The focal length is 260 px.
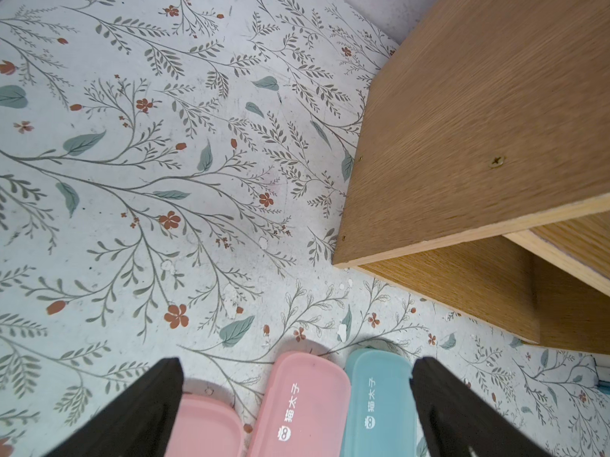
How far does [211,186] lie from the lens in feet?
0.790

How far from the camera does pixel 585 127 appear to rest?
10.3cm

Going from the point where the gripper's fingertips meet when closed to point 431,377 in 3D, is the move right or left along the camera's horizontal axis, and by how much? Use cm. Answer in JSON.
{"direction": "right", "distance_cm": 4.2}

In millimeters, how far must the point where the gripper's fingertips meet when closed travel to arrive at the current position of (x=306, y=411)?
145

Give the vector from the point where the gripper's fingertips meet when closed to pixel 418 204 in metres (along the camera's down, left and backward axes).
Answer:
(-0.065, -0.079, -0.082)

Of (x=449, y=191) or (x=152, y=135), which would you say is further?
(x=152, y=135)

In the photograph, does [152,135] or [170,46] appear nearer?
[152,135]

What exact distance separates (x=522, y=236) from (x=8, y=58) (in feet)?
1.229

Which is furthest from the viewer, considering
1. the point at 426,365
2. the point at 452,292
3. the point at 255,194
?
the point at 452,292

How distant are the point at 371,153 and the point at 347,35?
7.81 inches

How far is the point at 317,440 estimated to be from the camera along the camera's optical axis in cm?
20.8

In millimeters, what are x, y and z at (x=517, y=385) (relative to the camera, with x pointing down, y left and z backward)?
(187, -271, -328)

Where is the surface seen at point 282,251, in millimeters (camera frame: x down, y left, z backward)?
(21, 23, -252)

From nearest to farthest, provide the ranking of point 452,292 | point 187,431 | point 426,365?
point 426,365 → point 187,431 → point 452,292

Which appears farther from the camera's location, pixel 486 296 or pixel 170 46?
pixel 486 296

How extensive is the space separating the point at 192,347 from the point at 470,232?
0.210 meters

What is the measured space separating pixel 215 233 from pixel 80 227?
0.322ft

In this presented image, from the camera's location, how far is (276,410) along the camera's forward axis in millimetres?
203

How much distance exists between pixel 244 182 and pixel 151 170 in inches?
3.15

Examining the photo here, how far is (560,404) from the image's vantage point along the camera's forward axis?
35.0 cm

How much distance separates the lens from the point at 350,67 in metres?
0.345

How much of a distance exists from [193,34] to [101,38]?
0.271 feet

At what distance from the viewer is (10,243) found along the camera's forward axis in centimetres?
17.8

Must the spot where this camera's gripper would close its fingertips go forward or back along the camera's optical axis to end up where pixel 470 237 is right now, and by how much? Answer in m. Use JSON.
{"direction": "forward", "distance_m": 0.045}

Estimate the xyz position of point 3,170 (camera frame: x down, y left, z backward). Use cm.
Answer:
(-4.0, 22.1, -18.5)

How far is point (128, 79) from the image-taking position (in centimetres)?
23.3

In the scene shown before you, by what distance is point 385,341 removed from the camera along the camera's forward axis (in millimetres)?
272
